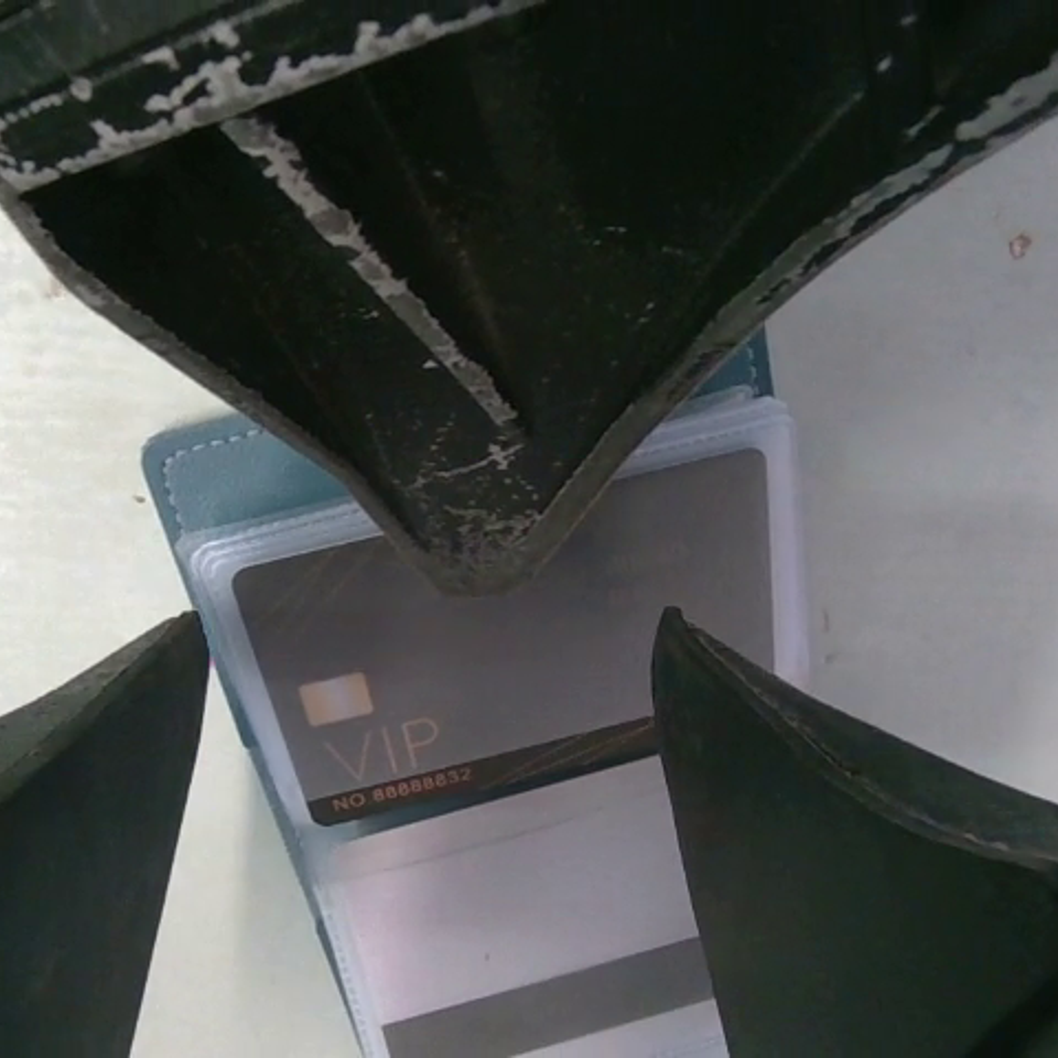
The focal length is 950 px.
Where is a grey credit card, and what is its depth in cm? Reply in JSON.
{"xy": [444, 695], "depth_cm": 16.0}
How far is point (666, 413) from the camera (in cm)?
8.7
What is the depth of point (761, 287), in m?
0.071
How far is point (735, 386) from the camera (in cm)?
15.9
